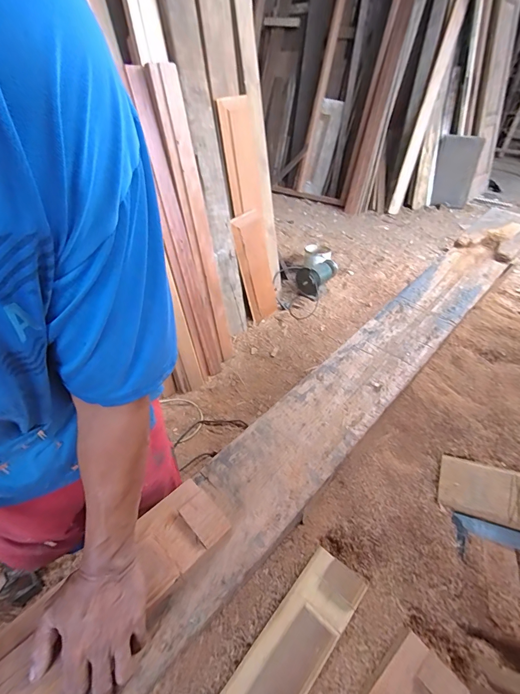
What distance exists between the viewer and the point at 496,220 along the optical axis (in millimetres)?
1364

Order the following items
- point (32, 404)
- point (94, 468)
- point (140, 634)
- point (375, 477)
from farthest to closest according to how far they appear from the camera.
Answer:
point (375, 477), point (140, 634), point (94, 468), point (32, 404)

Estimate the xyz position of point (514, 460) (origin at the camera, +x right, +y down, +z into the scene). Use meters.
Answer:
(0.518, 0.230, 0.714)

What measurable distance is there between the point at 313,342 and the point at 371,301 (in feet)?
1.876

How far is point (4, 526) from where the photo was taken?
1.811ft

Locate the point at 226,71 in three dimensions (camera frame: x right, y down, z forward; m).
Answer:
(-0.135, -1.104, 1.402)

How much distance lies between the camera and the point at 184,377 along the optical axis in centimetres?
156.8

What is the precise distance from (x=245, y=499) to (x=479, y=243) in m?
1.200

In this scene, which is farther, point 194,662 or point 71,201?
point 194,662

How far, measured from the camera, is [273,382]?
5.389ft

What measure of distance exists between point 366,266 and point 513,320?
1695 millimetres

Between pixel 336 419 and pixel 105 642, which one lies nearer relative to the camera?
pixel 105 642

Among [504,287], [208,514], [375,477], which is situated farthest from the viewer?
[504,287]

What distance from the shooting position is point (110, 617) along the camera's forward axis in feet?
1.311

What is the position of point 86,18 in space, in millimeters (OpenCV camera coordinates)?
(-82, -155, 165)

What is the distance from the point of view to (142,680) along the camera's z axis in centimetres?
43.2

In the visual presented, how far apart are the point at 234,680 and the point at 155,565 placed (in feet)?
0.949

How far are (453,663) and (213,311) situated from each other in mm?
1414

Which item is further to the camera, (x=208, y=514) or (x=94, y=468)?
(x=208, y=514)

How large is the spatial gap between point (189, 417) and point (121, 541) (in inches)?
42.00

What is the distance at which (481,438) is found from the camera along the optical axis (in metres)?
0.752

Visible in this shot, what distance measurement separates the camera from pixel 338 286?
7.737 ft

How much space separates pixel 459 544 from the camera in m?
0.644
